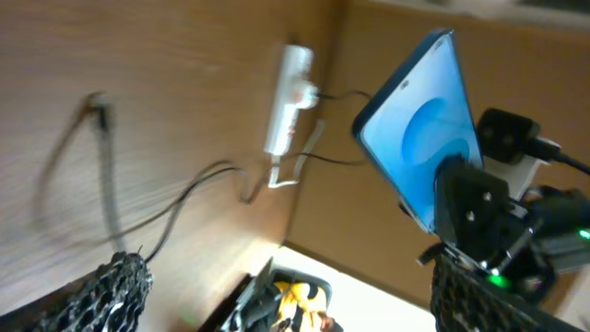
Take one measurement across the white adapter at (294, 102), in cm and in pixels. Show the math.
True size ≈ 20.4 cm
Endpoints: (285, 152), (306, 47)
Size in pixels = √((306 - 285)² + (152 - 47)²) = 107 px
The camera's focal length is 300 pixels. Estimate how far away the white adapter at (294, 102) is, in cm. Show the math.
Depth = focal length · true size / size in pixels = 300 · 20.4 / 107 = 57.2 cm
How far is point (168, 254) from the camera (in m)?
0.375
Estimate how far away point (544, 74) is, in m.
0.745
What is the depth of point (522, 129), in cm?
26.1
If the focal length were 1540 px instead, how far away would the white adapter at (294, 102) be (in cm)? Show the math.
Depth = focal length · true size / size in pixels = 1540 · 20.4 / 107 = 293.6 cm
